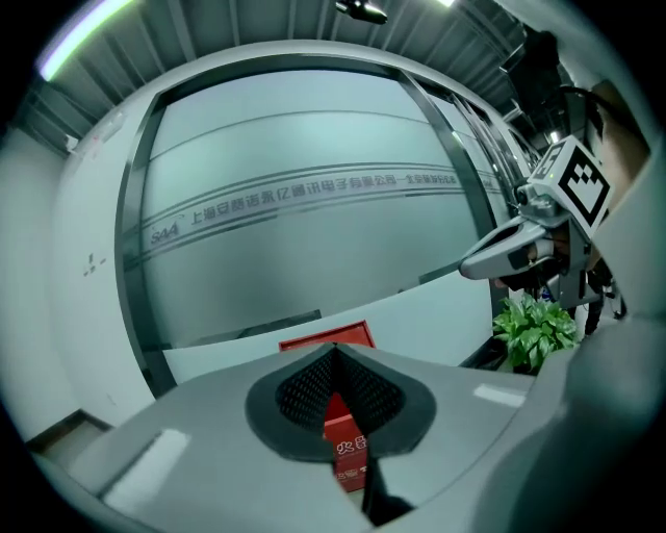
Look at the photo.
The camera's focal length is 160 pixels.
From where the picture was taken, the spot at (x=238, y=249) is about 23.3 inches away.
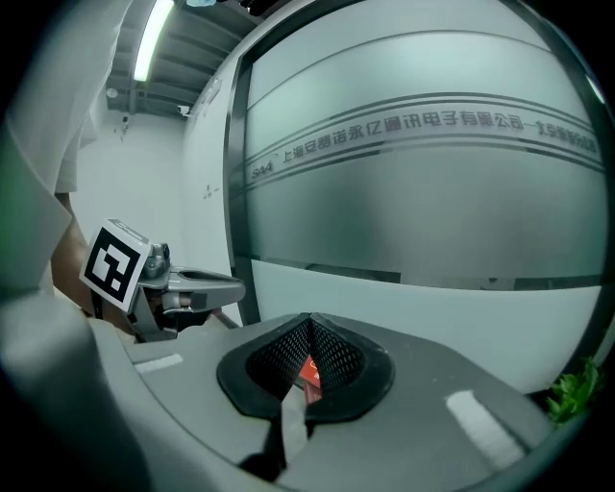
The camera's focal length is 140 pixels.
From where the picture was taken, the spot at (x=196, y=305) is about 4.9 inches away.
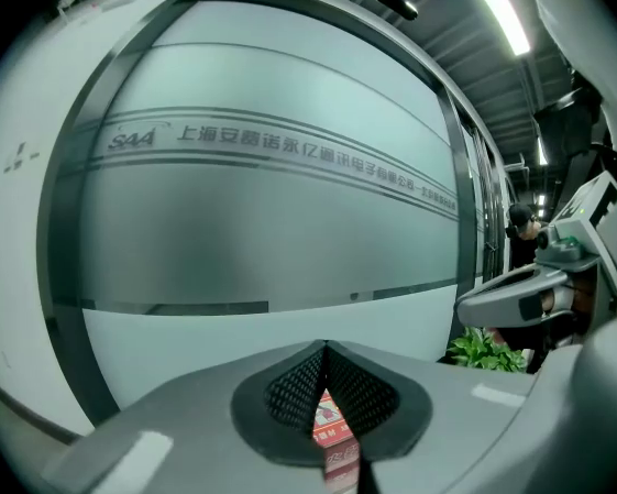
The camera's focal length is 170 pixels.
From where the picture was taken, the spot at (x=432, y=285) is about 32.5 inches away.
